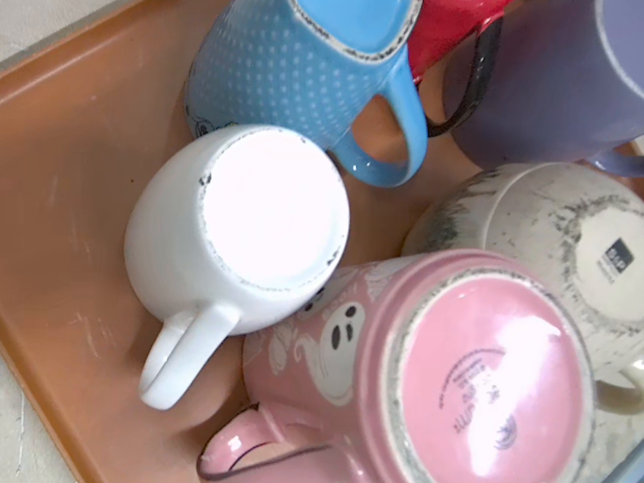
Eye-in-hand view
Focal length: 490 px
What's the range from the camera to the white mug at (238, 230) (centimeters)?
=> 15.6 centimeters
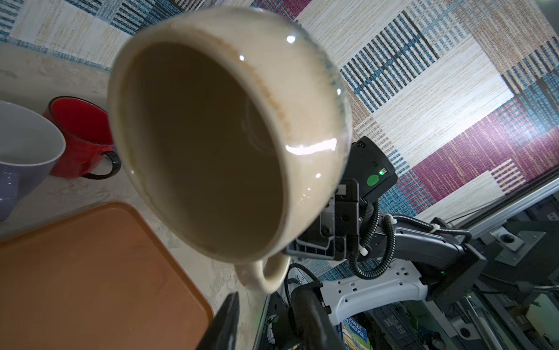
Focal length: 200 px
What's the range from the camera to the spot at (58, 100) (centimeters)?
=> 26.9 centimeters
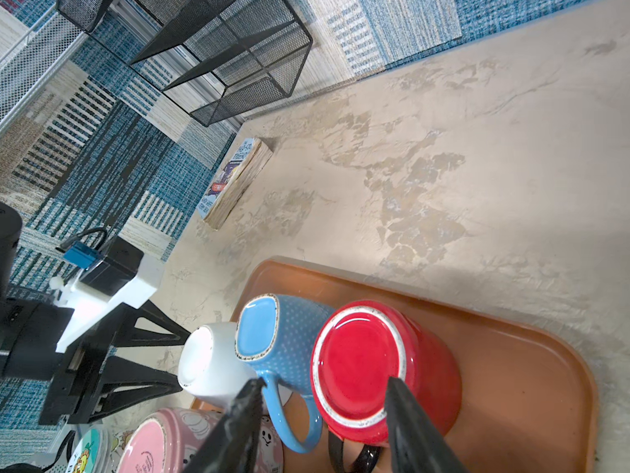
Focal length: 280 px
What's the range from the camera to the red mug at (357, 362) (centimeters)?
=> 18.5 centimeters
